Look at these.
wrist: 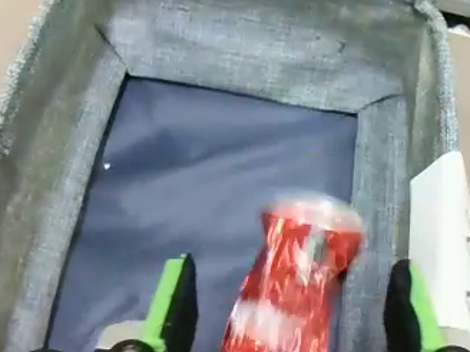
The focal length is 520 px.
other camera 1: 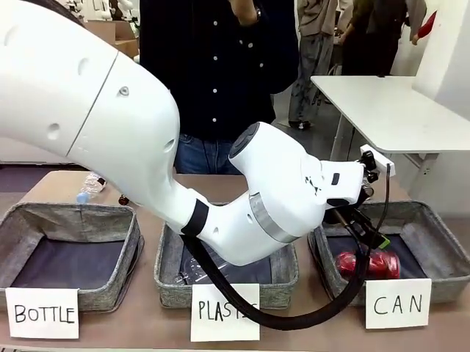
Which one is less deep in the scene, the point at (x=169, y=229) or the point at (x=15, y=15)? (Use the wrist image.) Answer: the point at (x=169, y=229)
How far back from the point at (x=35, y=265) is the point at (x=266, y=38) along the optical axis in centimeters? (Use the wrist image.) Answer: 5 centimeters
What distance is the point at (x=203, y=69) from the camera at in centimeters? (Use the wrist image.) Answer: 38 centimeters
